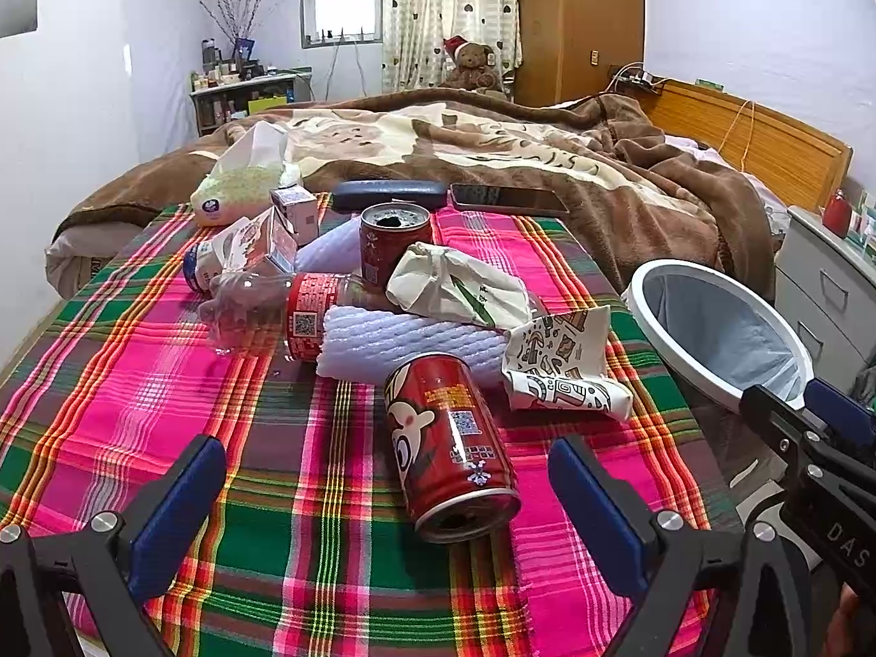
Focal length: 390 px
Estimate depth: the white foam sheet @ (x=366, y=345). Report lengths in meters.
0.201 m

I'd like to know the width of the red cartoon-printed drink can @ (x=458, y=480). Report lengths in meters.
0.046 m

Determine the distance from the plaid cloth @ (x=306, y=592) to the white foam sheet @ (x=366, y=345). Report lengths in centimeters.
12.5 cm

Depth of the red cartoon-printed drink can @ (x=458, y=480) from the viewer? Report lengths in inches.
5.5 in

